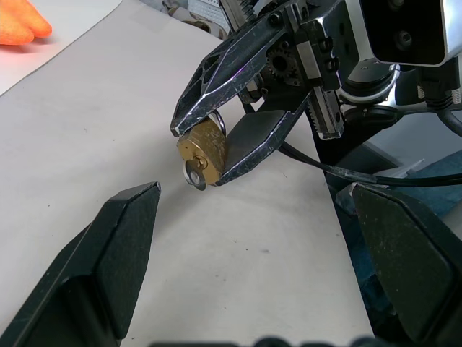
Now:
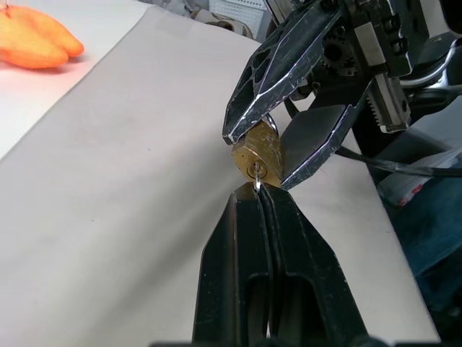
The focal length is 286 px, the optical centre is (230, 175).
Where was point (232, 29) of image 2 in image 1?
[209, 30]
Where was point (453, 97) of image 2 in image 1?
[400, 115]
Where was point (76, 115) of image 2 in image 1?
[38, 98]
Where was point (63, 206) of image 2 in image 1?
[17, 189]
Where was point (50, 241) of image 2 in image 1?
out of view
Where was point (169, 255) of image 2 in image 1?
hidden
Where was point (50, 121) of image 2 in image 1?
[9, 101]
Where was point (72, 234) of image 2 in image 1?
[25, 218]
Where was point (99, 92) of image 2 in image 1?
[66, 78]
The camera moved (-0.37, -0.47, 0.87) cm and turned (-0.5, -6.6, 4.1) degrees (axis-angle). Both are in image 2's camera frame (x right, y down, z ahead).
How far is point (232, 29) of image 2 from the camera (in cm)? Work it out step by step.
In image 1: (209, 30)
Lens distortion: small
Corrected for the turn = (209, 30) rotated by (0.5, 6.6, -4.1) degrees = (232, 28)
Shift in y = 28 - 29 = -1 px, too small to triangulate
Depth by eye ≈ 81.8 cm
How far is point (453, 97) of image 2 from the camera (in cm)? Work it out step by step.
In image 1: (400, 115)
Lens distortion: too large to triangulate
Depth by eye ≈ 29.1 cm
